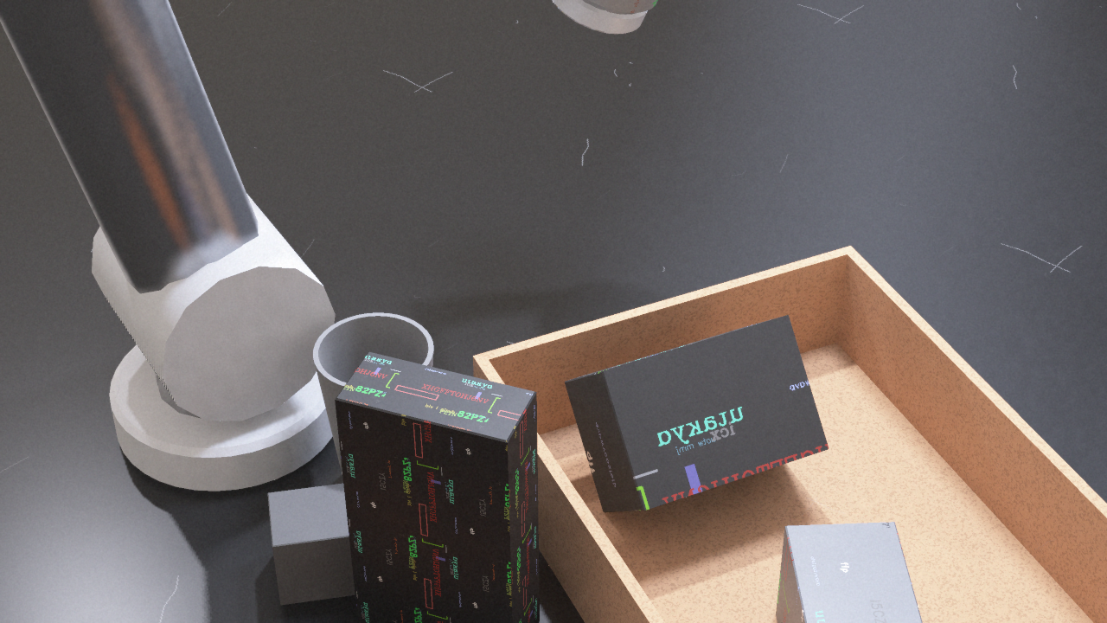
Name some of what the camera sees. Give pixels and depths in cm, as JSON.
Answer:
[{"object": "block", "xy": [310, 543], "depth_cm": 98.9}]

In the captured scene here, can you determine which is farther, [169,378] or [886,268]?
[886,268]

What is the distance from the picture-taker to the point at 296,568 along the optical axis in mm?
999

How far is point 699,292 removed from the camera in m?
1.115

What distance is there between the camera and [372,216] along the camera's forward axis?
4.295 ft

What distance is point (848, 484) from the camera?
3.561 feet

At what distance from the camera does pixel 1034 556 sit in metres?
1.036

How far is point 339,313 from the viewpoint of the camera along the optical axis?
1.221m

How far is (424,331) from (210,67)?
52.1 cm

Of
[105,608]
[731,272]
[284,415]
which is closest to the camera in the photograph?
[105,608]

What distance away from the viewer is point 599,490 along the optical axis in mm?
1061

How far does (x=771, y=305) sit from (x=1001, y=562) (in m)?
0.218

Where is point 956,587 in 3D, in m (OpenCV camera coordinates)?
(0.226, 0.155, 1.019)

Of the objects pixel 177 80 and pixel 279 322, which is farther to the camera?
pixel 279 322

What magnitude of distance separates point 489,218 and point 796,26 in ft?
1.223

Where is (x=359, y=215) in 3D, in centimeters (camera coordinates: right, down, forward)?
(-14.0, -7.0, 131.1)

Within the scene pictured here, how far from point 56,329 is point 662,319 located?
16.15 inches

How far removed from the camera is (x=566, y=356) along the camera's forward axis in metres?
1.091
